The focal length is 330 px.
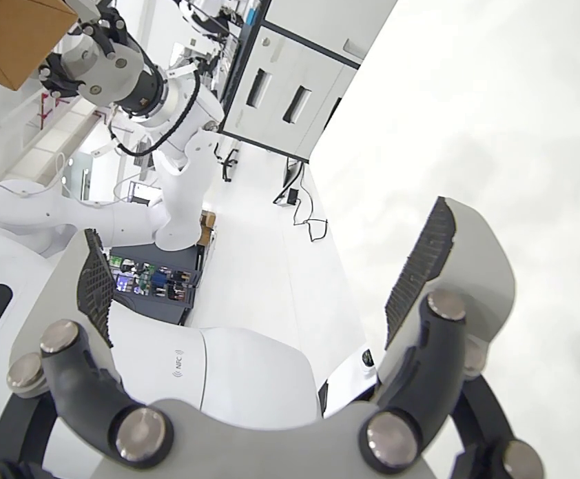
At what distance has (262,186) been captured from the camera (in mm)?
3483

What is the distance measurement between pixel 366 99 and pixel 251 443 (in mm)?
685

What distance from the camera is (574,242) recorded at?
274 mm

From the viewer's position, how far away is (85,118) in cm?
586.0

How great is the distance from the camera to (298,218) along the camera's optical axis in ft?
8.014

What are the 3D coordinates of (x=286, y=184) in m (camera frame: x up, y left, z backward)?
(0.473, 0.043, -2.809)

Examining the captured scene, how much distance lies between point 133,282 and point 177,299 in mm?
589

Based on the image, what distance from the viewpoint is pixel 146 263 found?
14.115ft

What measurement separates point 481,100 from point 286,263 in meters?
2.098

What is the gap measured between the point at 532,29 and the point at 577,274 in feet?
0.908

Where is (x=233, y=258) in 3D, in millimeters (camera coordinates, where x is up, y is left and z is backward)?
(-207, 659, -3768)

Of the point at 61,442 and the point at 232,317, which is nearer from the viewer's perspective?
the point at 61,442

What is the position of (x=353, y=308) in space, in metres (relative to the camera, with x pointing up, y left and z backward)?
(-0.326, -0.298, -1.613)

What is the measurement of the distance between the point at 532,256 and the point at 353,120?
462mm

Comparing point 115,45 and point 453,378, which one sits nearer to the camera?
point 453,378

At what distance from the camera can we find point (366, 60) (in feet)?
2.238

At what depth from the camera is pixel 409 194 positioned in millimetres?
474

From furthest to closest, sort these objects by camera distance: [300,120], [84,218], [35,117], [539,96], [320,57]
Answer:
[35,117] > [300,120] > [320,57] > [84,218] > [539,96]

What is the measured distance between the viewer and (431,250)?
9.5 cm

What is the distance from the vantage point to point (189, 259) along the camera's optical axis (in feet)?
14.871

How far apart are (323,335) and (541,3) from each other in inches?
64.49

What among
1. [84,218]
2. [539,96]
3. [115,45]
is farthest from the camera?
[84,218]

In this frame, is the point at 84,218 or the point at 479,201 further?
the point at 84,218
